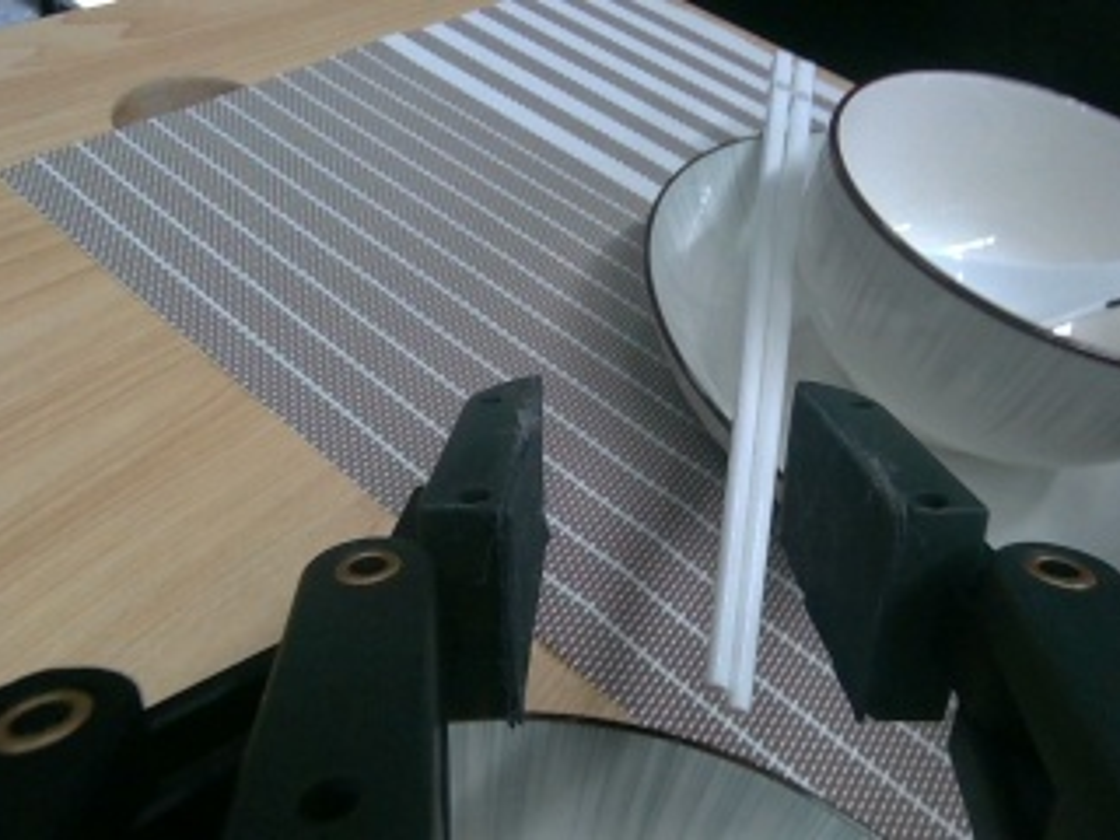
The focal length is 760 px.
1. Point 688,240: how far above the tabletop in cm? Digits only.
1.9
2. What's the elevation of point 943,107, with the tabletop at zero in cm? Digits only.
6.8
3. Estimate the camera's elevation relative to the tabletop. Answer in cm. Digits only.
15.7
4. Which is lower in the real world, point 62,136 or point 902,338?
point 62,136
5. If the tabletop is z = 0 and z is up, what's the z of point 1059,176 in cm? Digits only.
5.9
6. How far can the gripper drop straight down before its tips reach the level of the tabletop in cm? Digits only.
6.7
